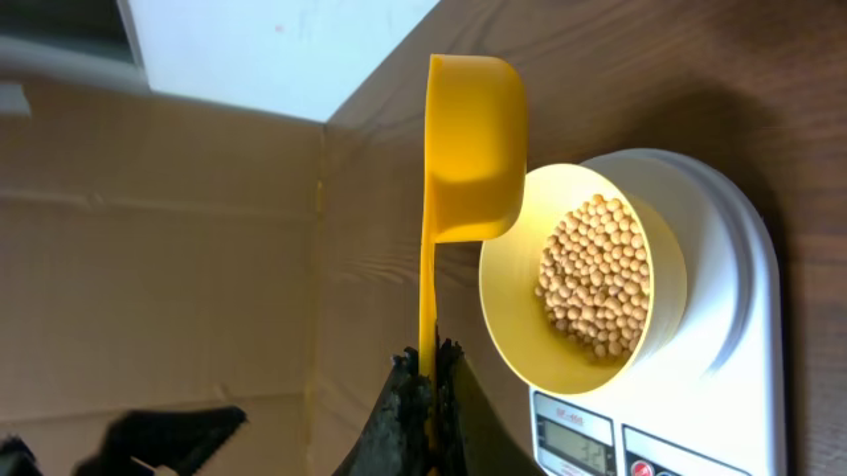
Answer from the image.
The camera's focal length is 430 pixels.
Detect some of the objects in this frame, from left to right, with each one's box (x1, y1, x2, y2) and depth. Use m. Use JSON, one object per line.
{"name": "cardboard box", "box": [0, 81, 322, 476], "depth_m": 0.812}
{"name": "yellow bowl", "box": [479, 164, 687, 395], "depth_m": 0.264}
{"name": "white digital kitchen scale", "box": [529, 149, 787, 476], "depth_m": 0.206}

